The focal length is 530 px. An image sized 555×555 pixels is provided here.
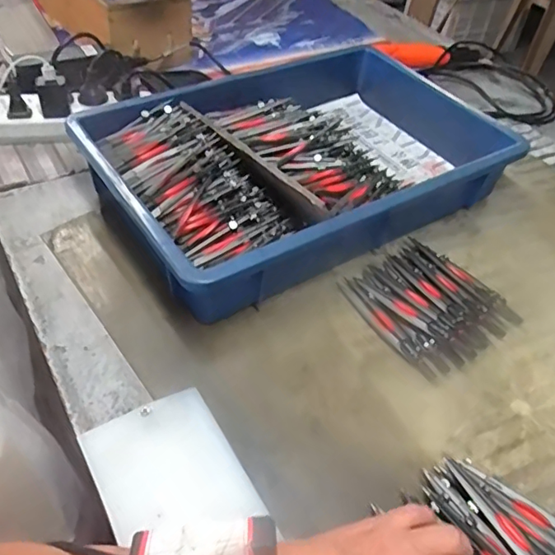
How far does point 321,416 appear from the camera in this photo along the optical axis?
43.0 centimetres

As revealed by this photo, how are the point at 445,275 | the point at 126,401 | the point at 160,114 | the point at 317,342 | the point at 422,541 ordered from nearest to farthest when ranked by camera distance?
the point at 422,541 < the point at 126,401 < the point at 317,342 < the point at 445,275 < the point at 160,114

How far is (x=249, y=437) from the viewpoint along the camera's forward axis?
16.07 inches

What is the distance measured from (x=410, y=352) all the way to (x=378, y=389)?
4.7 centimetres

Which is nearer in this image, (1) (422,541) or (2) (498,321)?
(1) (422,541)

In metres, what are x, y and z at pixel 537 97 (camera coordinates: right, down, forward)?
(0.406, -0.281, 0.835)

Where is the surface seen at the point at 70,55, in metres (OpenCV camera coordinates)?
(-0.289, -0.310, 0.745)

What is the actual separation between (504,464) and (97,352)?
33.8cm

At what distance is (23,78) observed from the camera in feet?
2.123

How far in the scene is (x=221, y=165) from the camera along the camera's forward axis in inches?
21.62

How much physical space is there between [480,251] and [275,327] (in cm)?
25.5

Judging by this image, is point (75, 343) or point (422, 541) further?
point (75, 343)

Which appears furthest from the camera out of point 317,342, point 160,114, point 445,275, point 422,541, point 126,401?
point 160,114

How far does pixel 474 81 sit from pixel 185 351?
678 mm

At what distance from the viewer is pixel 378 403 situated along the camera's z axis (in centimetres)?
44.3

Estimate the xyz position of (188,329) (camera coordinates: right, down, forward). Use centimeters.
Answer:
(-8.0, 4.7, 47.7)

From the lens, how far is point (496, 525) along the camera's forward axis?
35.4 cm

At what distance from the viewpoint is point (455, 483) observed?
377 millimetres

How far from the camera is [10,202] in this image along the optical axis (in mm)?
578

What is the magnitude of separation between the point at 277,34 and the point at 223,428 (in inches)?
29.83

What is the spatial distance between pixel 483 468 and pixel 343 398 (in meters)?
0.117

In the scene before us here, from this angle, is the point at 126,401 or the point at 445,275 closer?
the point at 126,401

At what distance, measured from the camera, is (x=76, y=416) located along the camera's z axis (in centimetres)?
40.7
